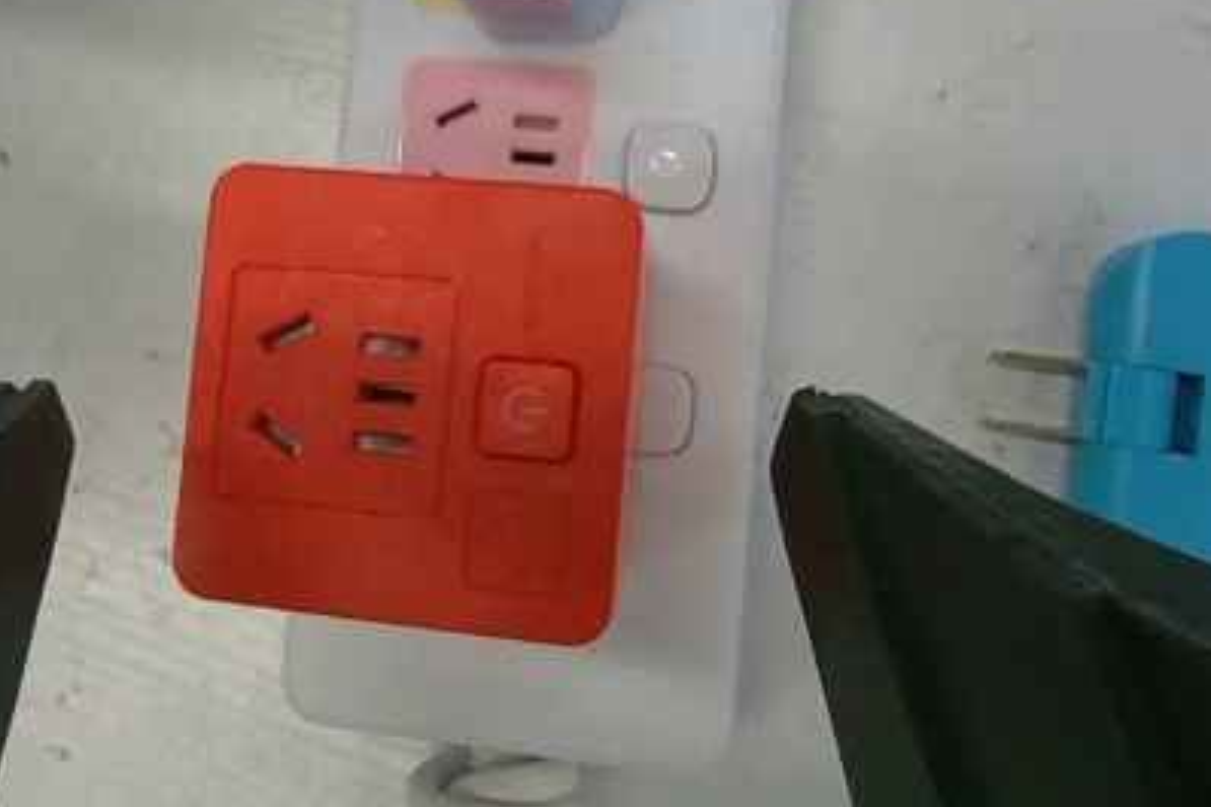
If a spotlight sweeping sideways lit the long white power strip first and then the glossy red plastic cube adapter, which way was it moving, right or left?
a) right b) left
b
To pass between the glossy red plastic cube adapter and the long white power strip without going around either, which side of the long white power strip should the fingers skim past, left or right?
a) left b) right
a
